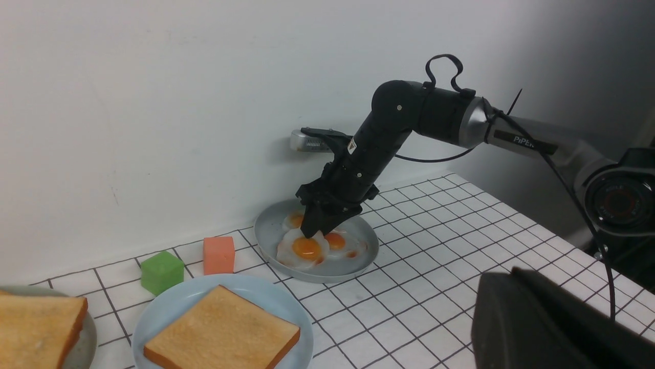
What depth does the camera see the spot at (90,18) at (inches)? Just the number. 18
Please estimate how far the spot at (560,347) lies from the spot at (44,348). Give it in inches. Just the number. 18
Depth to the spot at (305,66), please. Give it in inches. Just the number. 25
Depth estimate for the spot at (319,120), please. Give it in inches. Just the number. 27
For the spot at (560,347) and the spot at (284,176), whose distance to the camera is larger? spot at (284,176)
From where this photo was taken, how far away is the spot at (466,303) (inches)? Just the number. 26
